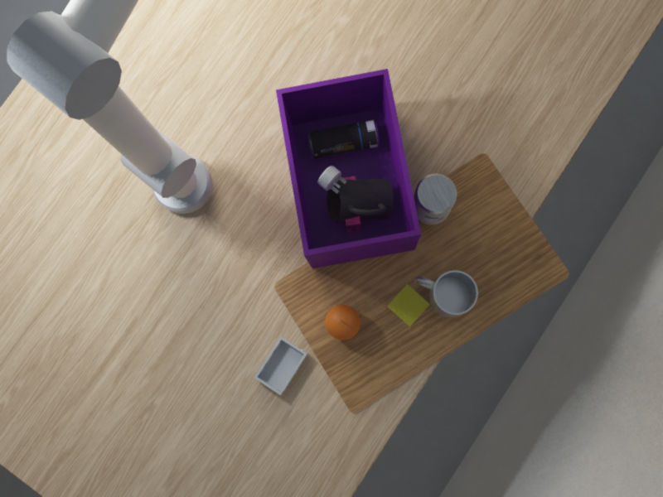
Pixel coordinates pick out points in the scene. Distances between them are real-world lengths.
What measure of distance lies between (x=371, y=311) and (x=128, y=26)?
774 mm

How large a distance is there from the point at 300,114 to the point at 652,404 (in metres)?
0.786

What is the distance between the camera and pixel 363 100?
1311 millimetres

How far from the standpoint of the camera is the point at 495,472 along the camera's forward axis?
1600 mm

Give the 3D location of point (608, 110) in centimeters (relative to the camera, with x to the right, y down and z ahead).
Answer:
(86.1, -42.9, 214.4)

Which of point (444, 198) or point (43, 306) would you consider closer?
point (444, 198)

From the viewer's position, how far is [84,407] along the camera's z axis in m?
1.315

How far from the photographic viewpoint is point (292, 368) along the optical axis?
130.2 centimetres

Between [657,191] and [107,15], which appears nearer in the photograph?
[107,15]

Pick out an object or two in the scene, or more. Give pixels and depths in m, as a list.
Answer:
- can [434, 198]: 1.227 m
- mug [360, 200]: 1.247 m
- tile [408, 305]: 1.304 m

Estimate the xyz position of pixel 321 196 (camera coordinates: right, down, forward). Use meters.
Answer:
(-0.020, -0.101, 1.348)

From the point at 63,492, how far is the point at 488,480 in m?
0.928

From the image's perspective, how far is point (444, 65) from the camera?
1.382 m

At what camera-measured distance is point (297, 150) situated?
4.481ft

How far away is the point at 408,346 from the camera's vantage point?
4.255 feet

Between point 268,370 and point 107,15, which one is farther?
point 268,370

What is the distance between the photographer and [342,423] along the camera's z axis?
1284 millimetres

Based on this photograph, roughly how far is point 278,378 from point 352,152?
1.512ft
